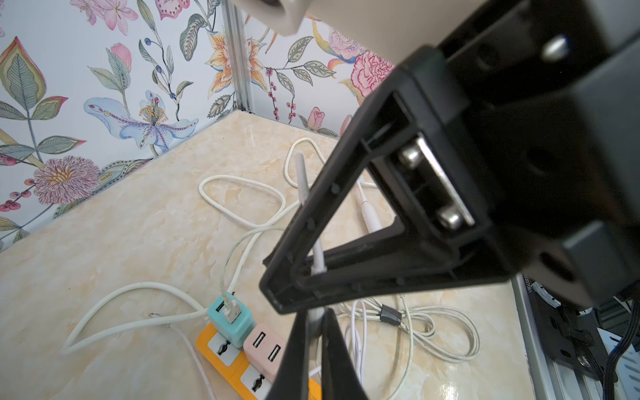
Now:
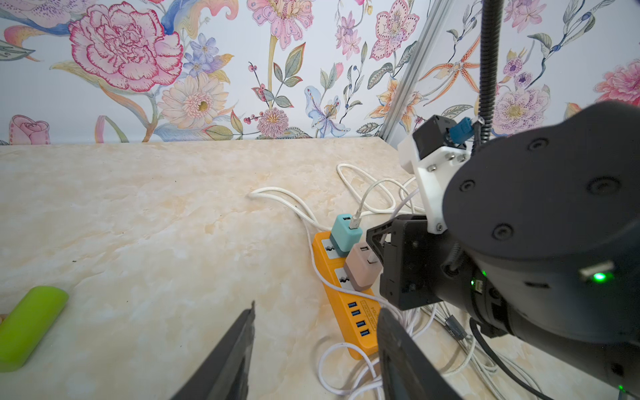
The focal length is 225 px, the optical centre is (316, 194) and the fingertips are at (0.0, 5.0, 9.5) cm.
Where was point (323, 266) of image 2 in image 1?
[226, 382]
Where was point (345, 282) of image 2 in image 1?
[261, 386]
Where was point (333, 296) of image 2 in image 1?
out of view
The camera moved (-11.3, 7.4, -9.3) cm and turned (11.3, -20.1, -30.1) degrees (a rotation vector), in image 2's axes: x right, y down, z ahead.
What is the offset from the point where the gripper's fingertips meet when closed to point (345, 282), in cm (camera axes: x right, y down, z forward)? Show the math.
Match in image 1: (261, 386)
Lens distortion: small
Without the rotation = (261, 386) rotated by (-11.3, 20.1, 30.1) degrees = (228, 407)
Shift in y = 407 − 282 = 125 px
Pixels from centre = 407 − 194 = 213 px
Depth = (focal length × move down − pixels from centre × move ahead) ÷ shift = (225 × 7.4 − 213 × (-9.3)) ÷ 125 = (1665 − (-1980.9)) ÷ 125 = 3645.9 ÷ 125 = 29.2 cm
Right of the camera ≈ 3.7 cm
Down from the camera ≈ 10.6 cm
From the fingertips = (right, down, depth) − fingertips = (3.7, 10.6, 29.2) − (0.0, 5.0, 9.5) = (3.7, 5.6, 19.7) cm
Between the fingers? no
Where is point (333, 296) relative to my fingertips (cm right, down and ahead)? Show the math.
Match in image 1: out of view, so can't triangulate
Estimated depth ≈ 28.9 cm
Right of the camera ≈ 2.1 cm
Down from the camera ≈ 12.3 cm
From the fingertips = (right, down, depth) − fingertips = (2.1, 12.3, 28.9) − (0.0, 5.0, 9.5) = (2.1, 7.3, 19.4) cm
Between the fingers? no
